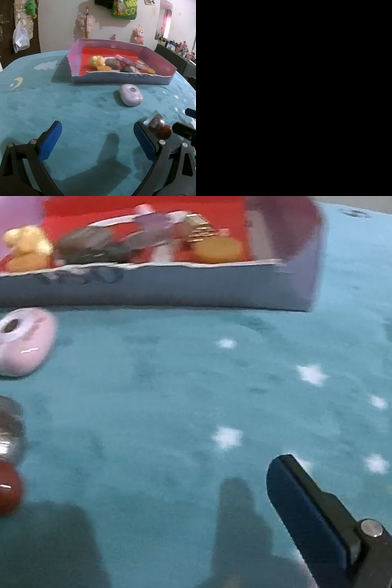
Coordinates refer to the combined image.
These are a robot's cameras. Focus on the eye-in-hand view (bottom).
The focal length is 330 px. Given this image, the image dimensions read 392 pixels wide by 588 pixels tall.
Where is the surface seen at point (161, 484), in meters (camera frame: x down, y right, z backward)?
(0.040, -0.014, -0.137)

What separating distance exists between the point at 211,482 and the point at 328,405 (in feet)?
0.240

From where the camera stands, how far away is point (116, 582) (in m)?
0.109

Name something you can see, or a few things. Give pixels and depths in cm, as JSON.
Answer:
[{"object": "dark red cap", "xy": [8, 491], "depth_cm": 11.3}]

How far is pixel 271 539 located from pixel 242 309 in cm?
14.6

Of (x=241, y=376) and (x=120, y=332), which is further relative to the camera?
(x=120, y=332)

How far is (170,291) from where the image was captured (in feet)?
0.665

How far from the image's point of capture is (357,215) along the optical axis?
346mm

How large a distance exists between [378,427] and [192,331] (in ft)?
0.403

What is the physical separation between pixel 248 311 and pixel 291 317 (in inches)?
1.15

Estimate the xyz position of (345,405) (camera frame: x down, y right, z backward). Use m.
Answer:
(0.009, 0.079, -0.161)

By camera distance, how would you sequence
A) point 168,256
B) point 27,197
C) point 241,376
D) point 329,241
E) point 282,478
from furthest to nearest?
point 27,197 > point 329,241 > point 168,256 > point 241,376 > point 282,478

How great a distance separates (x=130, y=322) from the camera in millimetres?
208

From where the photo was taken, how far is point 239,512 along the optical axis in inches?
5.06

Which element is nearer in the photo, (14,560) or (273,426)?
(14,560)

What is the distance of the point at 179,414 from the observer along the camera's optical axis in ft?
0.527

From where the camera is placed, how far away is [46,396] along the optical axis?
16.8cm

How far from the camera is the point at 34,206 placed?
344 millimetres
